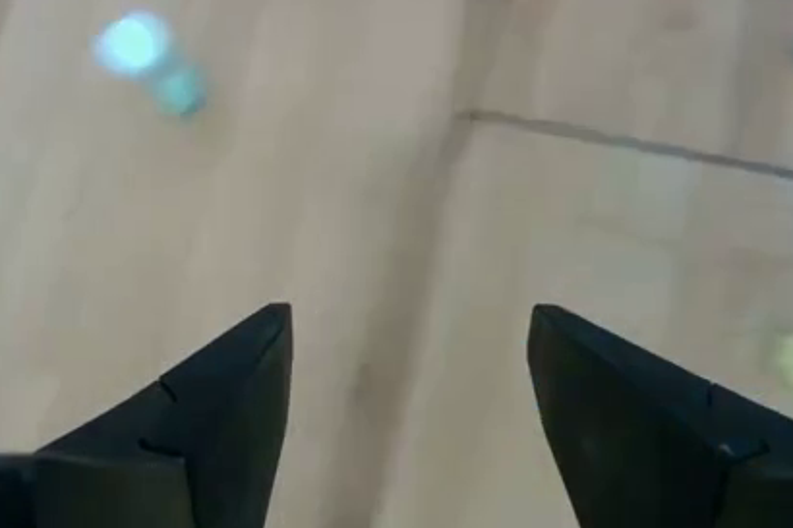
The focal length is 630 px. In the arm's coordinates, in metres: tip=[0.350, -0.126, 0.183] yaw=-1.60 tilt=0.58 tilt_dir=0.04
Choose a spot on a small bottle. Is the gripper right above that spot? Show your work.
Small bottle: pixel (138, 53)
Where the gripper would land: (393, 367)
Gap right in the image ≈ -0.107 m
Gap up in the image ≈ 0.130 m
Image right, in the arm's axes = (cos(yaw), sin(yaw)) = (cos(-1.60), sin(-1.60)) = (-0.029, -1.000)
Image up, in the arm's axes = (-sin(yaw), cos(yaw)) = (1.000, -0.029)
Move = gap right × image right + gap up × image up = -0.107 × (-0.029, -1.000) + 0.130 × (1.000, -0.029) = (0.133, 0.103) m
New position = tip + move = (0.350, -0.126) + (0.133, 0.103) = (0.483, -0.023) m
Length of the move = √(0.133² + 0.103²) = 0.168 m
Lined up (within 0.02 m)? 0.168 ≥ 0.02, so no
